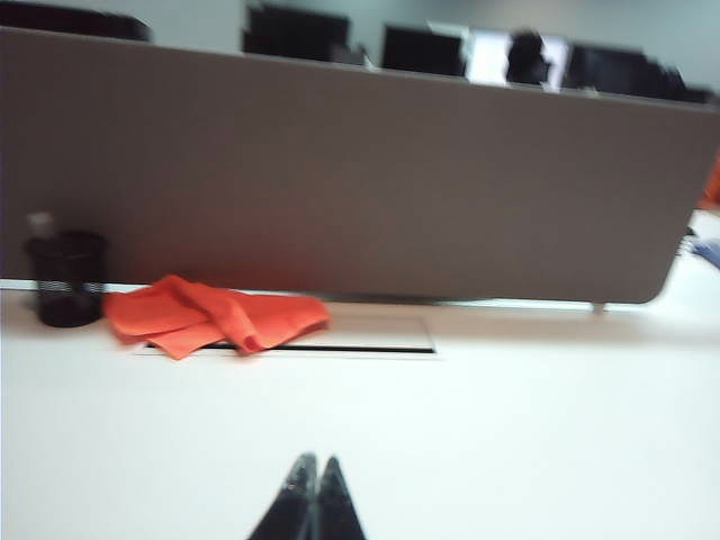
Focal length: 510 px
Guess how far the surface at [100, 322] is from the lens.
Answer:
I'd say 696 mm.
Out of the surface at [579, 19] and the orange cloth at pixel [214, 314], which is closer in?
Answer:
The orange cloth at pixel [214, 314] is in front.
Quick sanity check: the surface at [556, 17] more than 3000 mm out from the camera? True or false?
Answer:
True
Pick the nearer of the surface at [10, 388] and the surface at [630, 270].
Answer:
The closer one is the surface at [10, 388].
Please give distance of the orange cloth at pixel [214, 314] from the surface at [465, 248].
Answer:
Roughly 386 mm.
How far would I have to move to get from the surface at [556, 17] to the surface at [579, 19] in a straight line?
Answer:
Approximately 174 mm.
